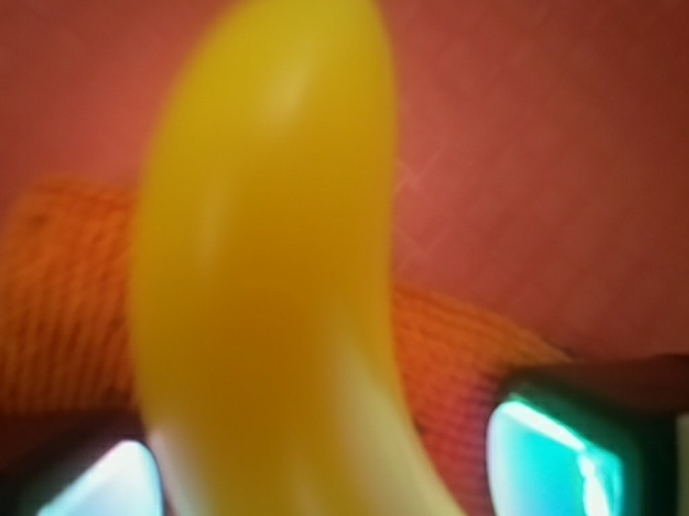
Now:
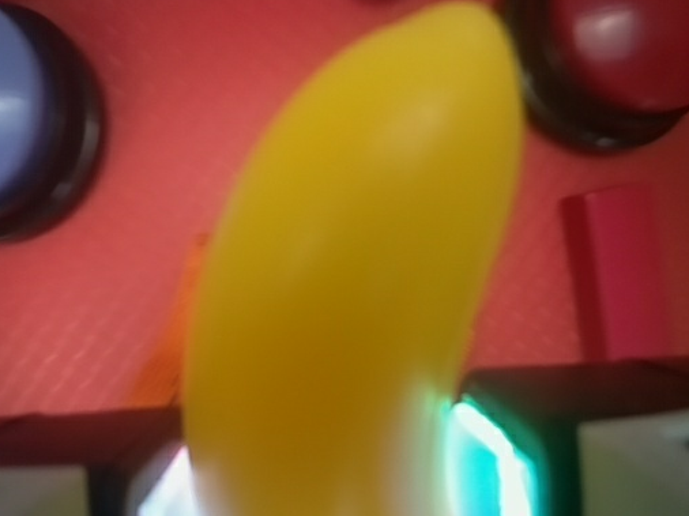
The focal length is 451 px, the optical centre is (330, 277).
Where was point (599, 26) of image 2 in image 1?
out of view
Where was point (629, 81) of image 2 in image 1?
out of view
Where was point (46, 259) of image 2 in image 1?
out of view
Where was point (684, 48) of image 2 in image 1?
out of view
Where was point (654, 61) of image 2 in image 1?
out of view
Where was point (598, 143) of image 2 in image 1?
out of view
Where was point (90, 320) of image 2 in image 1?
out of view
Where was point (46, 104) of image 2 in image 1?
out of view
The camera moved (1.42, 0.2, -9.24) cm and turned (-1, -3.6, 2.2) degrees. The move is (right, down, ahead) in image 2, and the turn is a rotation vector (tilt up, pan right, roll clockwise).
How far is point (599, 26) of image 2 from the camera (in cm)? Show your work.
Same point in image 1: out of view, so can't triangulate
Depth by eye ≈ 13.2 cm
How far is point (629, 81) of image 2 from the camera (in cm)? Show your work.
Same point in image 1: out of view, so can't triangulate
Depth by eye ≈ 13.5 cm
